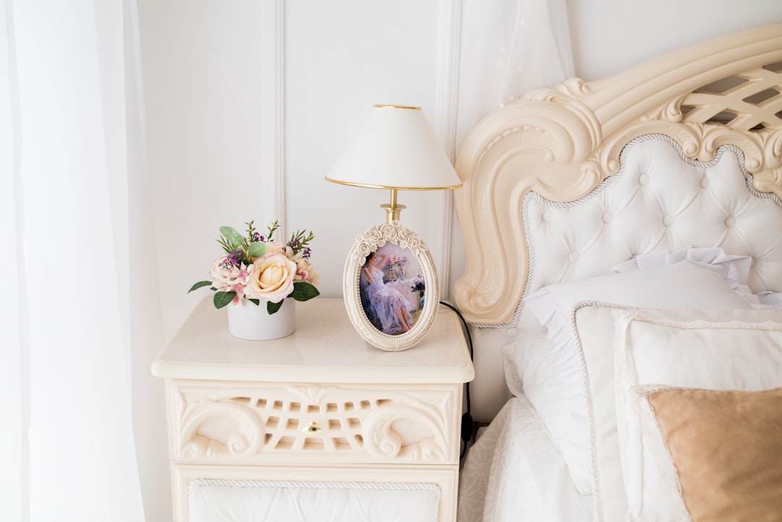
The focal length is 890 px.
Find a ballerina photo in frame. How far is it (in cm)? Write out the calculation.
Pixel: (390, 287)
Opposite edges: (385, 224), (397, 350)
Size in the image = sqrt((397 - 385)^2 + (350 - 224)^2) = 127 px
Actual size ≈ 20.6 cm
Distance = focal length * actual size / size in the image = 890 * 20.6 / 127 = 144.4 cm
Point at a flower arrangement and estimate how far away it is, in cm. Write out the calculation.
Pixel: (261, 268)
Opposite edges: (191, 287), (311, 265)
Size in the image = sqrt((311 - 191)^2 + (287 - 265)^2) = 122 px
Actual size ≈ 19.9 cm
Distance = focal length * actual size / size in the image = 890 * 19.9 / 122 = 145.2 cm
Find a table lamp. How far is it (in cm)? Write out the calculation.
Pixel: (389, 245)
Opposite edges: (389, 348), (394, 105)
Size in the image = sqrt((394 - 389)^2 + (348 - 105)^2) = 243 px
Actual size ≈ 40.0 cm
Distance = focal length * actual size / size in the image = 890 * 40.0 / 243 = 146.5 cm
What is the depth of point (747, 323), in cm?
134.6
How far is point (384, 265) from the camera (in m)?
1.469
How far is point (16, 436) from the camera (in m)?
1.105
